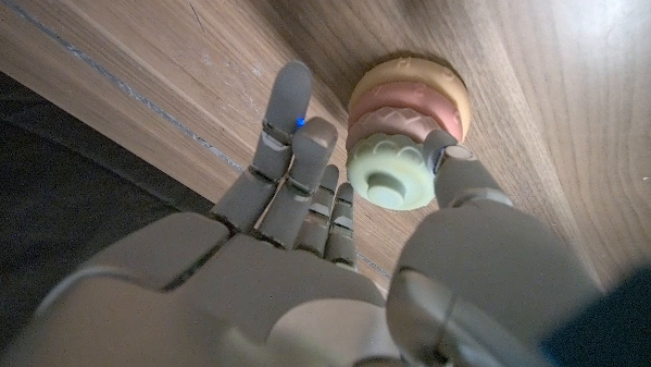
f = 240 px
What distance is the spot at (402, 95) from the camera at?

15cm

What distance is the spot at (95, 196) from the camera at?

47cm

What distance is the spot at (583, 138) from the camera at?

17cm

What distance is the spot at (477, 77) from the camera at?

16cm

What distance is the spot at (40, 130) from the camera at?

45cm

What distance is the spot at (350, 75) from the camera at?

19cm

